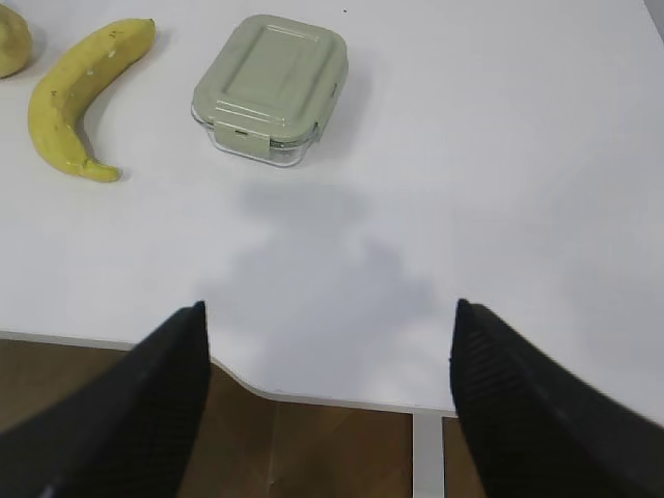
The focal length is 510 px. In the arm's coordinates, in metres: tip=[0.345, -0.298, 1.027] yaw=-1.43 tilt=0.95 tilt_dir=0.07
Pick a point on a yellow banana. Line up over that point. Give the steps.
Yellow banana: pixel (93, 62)
Spot straight below the gripper: (289, 453)
Offset right in the picture ≈ -0.178 m
Offset up in the picture ≈ 0.314 m
Picture right, in the arm's axes = (cos(yaw), sin(yaw)) = (cos(-1.43), sin(-1.43)) = (0.140, -0.990)
Picture up, in the arm's axes = (-sin(yaw), cos(yaw)) = (0.990, 0.140)
Move = offset right × picture right + offset up × picture up = -0.178 × (0.140, -0.990) + 0.314 × (0.990, 0.140) = (0.286, 0.220) m
New position = tip + move = (0.345, -0.298) + (0.286, 0.220) = (0.631, -0.078) m
Length of the move = √(0.286² + 0.220²) = 0.361 m
Lined up already (within 0.02 m)? 0.361 ≥ 0.02, so no
